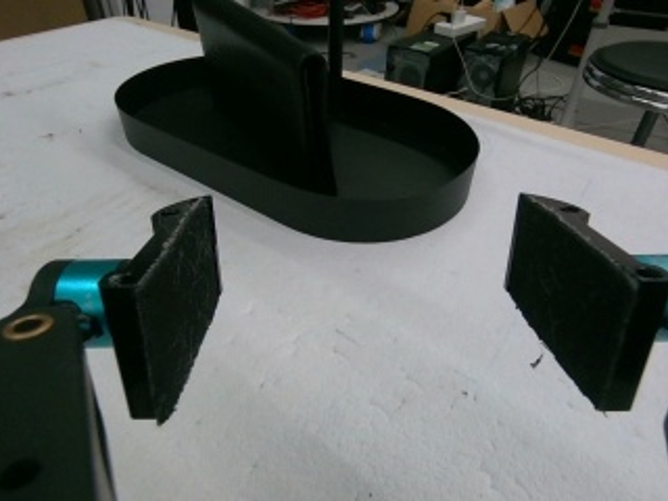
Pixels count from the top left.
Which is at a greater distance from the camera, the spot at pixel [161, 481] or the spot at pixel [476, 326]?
The spot at pixel [476, 326]
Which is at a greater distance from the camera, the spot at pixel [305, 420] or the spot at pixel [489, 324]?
The spot at pixel [489, 324]
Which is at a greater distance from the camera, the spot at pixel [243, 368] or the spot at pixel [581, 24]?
The spot at pixel [581, 24]
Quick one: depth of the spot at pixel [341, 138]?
36.2 cm
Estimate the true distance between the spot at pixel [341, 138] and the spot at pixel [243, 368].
22.3 cm
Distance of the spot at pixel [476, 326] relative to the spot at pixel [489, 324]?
0.6 cm
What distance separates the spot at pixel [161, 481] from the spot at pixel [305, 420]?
5.5 cm
